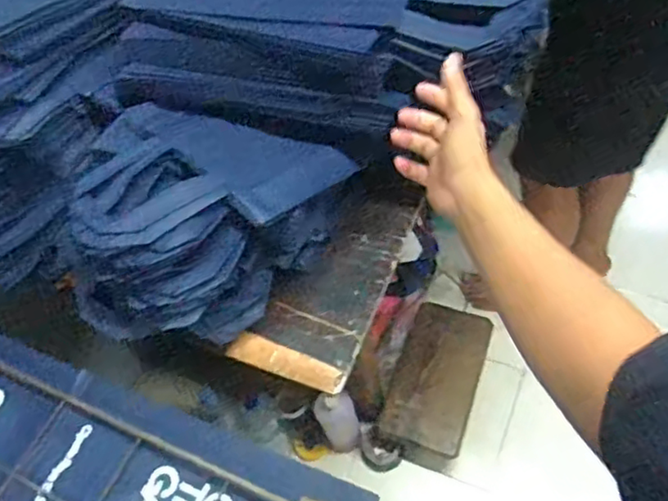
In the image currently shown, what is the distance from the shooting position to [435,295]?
1.344 m

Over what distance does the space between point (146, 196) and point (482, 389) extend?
89.8cm

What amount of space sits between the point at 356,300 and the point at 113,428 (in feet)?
1.090

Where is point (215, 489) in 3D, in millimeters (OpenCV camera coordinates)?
(-113, 228, 605)

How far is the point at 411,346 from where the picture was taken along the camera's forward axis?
140.0 cm

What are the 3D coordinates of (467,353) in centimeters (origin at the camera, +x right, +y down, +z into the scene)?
(27.7, 21.5, 133.8)

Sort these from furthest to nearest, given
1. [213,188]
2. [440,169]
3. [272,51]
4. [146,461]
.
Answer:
[272,51] > [213,188] > [146,461] > [440,169]

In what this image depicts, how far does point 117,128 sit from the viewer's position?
2.538 ft

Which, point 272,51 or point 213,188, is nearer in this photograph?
point 213,188

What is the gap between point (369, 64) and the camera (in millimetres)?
731

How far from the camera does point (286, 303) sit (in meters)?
0.825

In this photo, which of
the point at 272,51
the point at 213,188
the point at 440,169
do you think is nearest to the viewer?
the point at 440,169

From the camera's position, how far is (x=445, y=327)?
1.343 metres

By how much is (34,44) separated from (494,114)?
1.843ft

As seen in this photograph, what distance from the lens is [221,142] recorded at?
0.729 meters

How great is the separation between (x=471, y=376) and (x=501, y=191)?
2.944 ft

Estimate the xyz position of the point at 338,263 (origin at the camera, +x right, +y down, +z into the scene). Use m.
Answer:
(0.006, 0.017, 0.845)

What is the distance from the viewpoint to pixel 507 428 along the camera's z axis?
4.436ft

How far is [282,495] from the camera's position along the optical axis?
0.575 meters

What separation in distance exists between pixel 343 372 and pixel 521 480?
0.786m

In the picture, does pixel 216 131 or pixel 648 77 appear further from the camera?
pixel 648 77

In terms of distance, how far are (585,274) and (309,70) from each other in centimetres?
42.7

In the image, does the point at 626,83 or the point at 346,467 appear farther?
the point at 346,467
